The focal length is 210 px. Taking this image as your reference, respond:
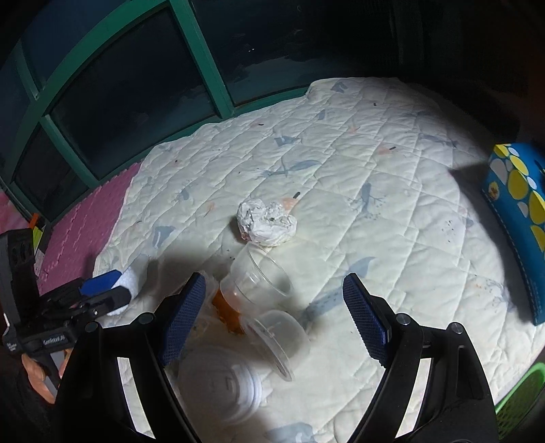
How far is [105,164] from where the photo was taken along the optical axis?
0.579 m

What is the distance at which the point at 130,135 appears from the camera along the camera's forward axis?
533mm

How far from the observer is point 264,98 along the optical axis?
20.75 inches

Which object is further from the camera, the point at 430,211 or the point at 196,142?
the point at 196,142

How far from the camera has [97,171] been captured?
1.926 ft

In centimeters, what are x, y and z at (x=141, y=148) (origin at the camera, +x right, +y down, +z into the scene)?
(-45.2, -24.3, 58.1)

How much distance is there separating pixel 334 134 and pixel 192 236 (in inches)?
11.80

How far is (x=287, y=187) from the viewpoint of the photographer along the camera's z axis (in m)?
0.298

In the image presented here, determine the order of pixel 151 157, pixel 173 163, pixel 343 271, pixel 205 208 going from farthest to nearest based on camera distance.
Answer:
pixel 151 157, pixel 173 163, pixel 205 208, pixel 343 271

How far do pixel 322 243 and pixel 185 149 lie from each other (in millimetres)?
430

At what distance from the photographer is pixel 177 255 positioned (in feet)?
0.917

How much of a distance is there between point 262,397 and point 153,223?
1.075 ft

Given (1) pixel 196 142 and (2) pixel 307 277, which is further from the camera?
(1) pixel 196 142

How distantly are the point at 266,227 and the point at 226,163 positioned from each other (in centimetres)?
22.4

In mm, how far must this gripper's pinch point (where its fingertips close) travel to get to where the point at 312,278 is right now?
92

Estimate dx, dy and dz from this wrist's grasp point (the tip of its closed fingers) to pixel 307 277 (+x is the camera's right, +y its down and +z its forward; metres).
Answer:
(0.033, 0.023, 0.082)

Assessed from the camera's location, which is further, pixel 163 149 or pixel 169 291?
pixel 163 149

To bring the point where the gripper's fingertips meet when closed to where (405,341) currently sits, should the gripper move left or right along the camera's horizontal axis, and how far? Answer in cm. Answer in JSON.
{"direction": "right", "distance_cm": 4.6}

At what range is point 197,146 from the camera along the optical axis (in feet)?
1.532

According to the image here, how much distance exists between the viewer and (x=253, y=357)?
17.3cm

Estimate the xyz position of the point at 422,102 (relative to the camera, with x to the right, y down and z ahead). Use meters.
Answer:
(0.360, -0.287, 0.355)

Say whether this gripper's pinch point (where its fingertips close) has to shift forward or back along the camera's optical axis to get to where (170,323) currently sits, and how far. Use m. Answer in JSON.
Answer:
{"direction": "back", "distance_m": 0.062}

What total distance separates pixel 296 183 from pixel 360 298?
0.229 m

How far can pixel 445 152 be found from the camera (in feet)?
0.830

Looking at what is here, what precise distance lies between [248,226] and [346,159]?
0.636ft

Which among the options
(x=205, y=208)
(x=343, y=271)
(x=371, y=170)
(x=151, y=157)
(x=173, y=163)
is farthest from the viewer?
(x=151, y=157)

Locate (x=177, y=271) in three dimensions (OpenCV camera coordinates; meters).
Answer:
(-0.133, 0.071, 0.261)
